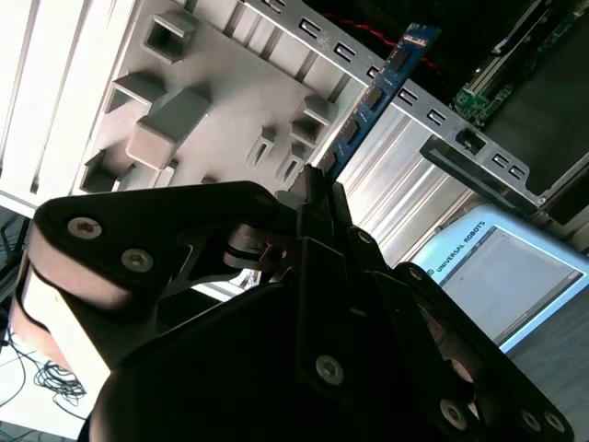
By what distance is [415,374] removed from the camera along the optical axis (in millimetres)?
74

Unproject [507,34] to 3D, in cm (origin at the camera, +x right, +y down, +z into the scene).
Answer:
(15.8, -13.6, 26.7)

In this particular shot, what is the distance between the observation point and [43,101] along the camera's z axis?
37.1 centimetres

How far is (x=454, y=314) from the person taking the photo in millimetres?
111

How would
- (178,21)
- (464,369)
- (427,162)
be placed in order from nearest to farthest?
(464,369) → (178,21) → (427,162)

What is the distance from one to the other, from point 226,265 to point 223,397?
54 millimetres

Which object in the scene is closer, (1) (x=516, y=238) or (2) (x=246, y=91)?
(2) (x=246, y=91)

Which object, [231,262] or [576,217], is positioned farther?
[576,217]

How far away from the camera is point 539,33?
0.326m

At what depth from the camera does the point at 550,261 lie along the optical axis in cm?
45.1

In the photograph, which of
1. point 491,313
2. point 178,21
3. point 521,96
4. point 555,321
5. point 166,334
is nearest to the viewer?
point 166,334

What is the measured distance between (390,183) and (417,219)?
63 millimetres

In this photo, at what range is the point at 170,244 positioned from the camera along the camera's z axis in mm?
84

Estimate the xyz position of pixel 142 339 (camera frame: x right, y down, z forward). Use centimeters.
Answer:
(-3.0, 2.4, 7.3)

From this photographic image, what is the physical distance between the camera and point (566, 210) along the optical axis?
24.3 centimetres

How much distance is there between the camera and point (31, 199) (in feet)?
1.418

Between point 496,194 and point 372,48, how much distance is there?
5.75 inches

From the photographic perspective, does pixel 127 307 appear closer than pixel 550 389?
Yes

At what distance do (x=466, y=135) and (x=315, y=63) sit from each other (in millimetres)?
189

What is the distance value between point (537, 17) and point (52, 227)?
33.6cm

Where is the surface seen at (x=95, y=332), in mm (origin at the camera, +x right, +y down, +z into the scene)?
(-38, 22, 69)

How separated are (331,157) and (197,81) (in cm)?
25.1

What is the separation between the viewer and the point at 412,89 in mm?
203
